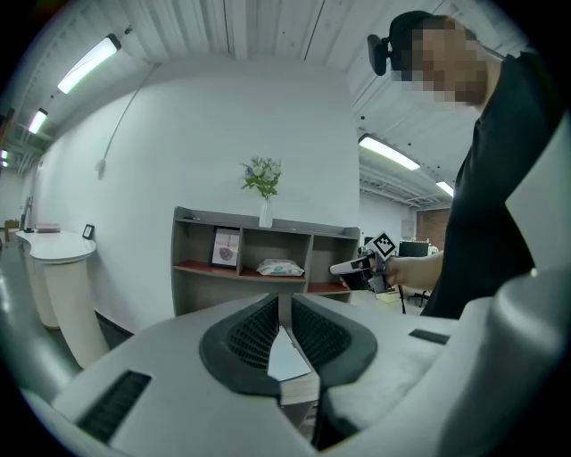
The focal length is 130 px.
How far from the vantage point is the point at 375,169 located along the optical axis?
247.8cm

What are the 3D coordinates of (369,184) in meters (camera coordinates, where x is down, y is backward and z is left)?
(-1.271, -3.382, -2.415)

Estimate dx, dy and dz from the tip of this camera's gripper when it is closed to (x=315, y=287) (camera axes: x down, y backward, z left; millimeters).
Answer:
(248, -536, -146)

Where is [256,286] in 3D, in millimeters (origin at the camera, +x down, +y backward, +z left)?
(307, -681, 152)

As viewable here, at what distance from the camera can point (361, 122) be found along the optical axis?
4.879 feet

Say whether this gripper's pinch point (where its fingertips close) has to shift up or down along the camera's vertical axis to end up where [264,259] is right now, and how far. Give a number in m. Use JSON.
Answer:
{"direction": "down", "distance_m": 0.106}

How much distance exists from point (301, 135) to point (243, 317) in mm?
921

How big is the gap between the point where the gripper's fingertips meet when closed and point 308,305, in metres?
0.026

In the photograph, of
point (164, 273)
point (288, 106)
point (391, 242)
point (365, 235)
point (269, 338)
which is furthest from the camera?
point (365, 235)

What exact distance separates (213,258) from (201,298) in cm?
26.9

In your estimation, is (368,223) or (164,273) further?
(368,223)

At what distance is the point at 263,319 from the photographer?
91 millimetres

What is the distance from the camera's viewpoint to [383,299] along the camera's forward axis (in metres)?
2.291

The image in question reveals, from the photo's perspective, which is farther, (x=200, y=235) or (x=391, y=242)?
(x=200, y=235)

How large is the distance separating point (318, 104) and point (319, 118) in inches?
5.55

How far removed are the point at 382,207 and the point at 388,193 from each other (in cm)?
48.9

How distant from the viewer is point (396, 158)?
4.931 ft

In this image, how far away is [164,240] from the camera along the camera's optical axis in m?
0.596

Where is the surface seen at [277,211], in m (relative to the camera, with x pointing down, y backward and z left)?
(-0.088, -0.700, 0.037)

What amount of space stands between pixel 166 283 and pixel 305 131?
1227mm

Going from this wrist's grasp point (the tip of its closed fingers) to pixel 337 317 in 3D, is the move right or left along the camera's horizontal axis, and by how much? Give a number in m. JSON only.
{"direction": "right", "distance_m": 0.023}

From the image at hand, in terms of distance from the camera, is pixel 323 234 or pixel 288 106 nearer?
pixel 323 234

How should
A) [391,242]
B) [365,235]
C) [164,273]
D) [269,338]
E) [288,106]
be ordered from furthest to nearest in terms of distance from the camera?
[365,235], [288,106], [164,273], [391,242], [269,338]

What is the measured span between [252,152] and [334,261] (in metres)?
0.768

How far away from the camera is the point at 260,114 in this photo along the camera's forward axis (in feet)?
2.266

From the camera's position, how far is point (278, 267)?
590mm

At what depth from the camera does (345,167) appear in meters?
0.780
